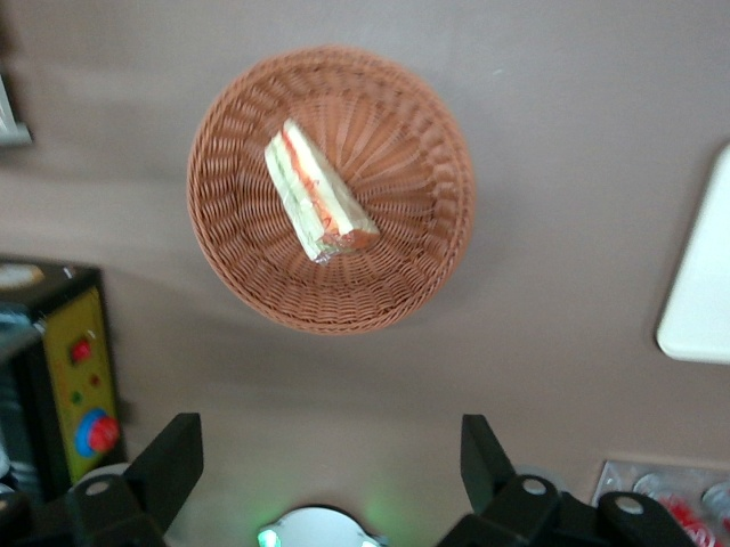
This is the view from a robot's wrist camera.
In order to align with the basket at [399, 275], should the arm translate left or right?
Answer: right
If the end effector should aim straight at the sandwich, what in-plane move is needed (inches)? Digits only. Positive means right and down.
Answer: (-1.3, -3.1)
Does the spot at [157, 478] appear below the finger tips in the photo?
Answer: yes
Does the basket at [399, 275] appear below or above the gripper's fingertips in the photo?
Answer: above
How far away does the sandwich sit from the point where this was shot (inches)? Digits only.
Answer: 15.7
